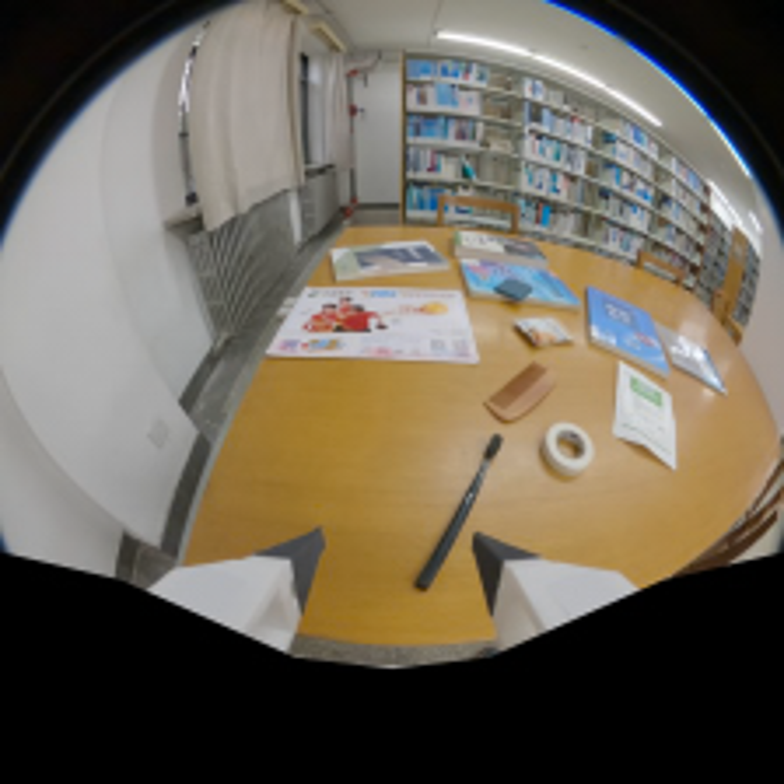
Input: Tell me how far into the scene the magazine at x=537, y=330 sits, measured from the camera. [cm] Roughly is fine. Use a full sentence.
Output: Measured from the camera, the magazine at x=537, y=330 is 47 cm away.
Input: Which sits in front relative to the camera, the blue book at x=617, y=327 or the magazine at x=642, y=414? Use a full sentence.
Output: Comparing the blue book at x=617, y=327 and the magazine at x=642, y=414, the smaller distance from the camera belongs to the magazine.
